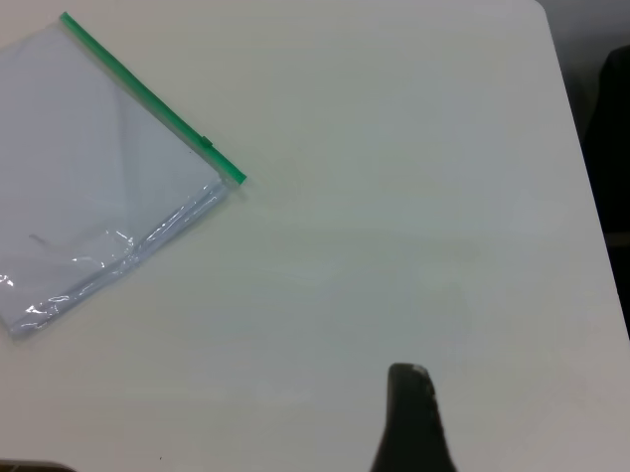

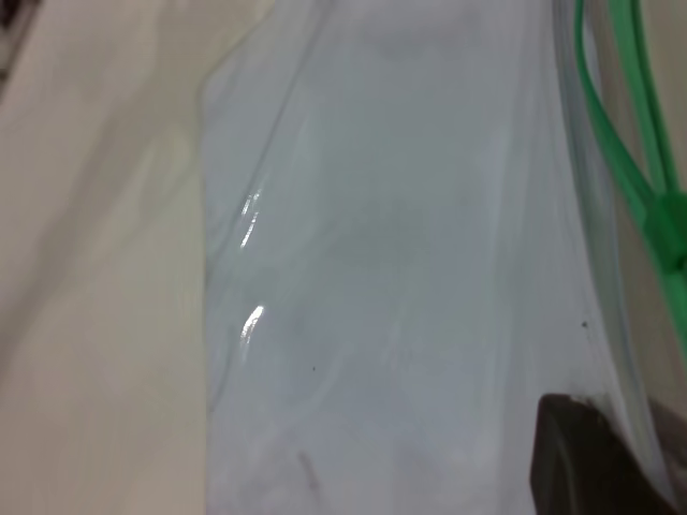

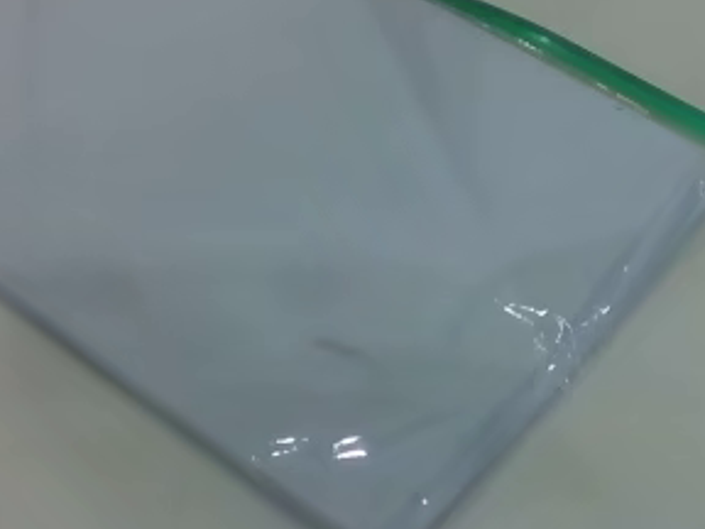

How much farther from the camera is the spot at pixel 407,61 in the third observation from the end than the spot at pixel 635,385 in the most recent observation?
11.9 cm.
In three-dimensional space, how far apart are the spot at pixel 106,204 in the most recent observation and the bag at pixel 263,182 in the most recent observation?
6.0 cm.
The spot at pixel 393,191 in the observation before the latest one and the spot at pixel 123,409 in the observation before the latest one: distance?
20.5 cm.
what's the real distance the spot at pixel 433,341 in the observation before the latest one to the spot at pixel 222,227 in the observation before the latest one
15.7 cm.
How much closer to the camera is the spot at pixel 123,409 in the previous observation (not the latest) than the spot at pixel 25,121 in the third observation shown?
24.6 cm.
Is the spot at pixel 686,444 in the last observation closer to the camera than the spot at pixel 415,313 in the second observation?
No.
